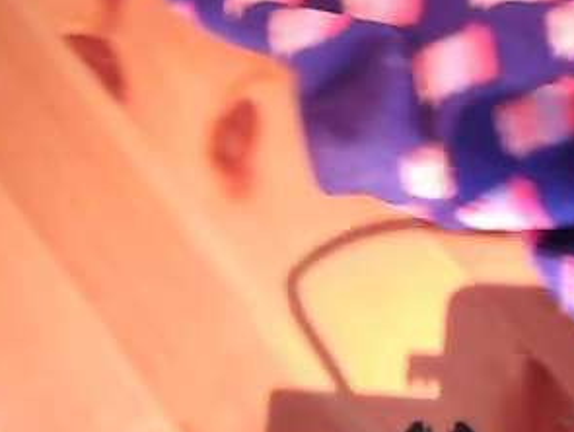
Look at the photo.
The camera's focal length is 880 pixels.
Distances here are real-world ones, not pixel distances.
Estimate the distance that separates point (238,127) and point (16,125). Best guess: 3.1 inches.
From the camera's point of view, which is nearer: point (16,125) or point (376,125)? Point (376,125) is the nearer one.
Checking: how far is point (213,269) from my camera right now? 10.7 inches from the camera.
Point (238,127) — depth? 10.9 inches from the camera.
